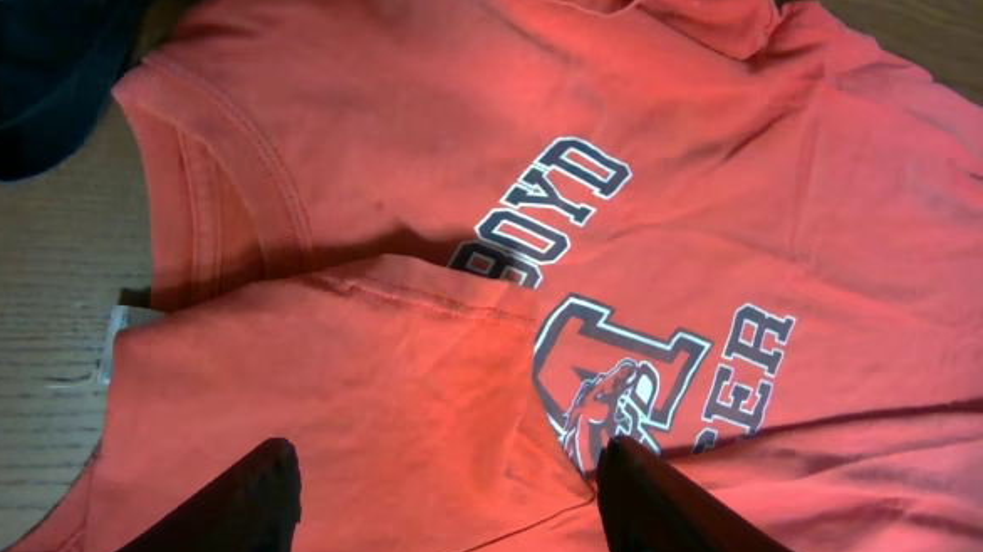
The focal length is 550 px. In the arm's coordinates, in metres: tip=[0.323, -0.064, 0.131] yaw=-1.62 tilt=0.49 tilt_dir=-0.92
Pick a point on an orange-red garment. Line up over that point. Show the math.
Orange-red garment: at (619, 138)
Going straight down, the gripper lands at: (328, 319)
Error right in the picture ≈ 0.143 m
Error up in the picture ≈ 0.073 m
Picture right, in the arm's axes = (cos(yaw), sin(yaw)) = (cos(-1.62), sin(-1.62)) = (-0.049, -0.999)
Picture up, in the arm's axes = (-sin(yaw), cos(yaw)) = (0.999, -0.049)
Move = error right × picture right + error up × picture up = 0.143 × (-0.049, -0.999) + 0.073 × (0.999, -0.049) = (0.066, -0.146) m
New position = tip + move = (0.323, -0.064) + (0.066, -0.146) = (0.389, -0.210) m
Distance to move = √(0.066² + (-0.146)²) = 0.160 m
Lined up before moving (within 0.02 m)? 0.160 ≥ 0.02, so no
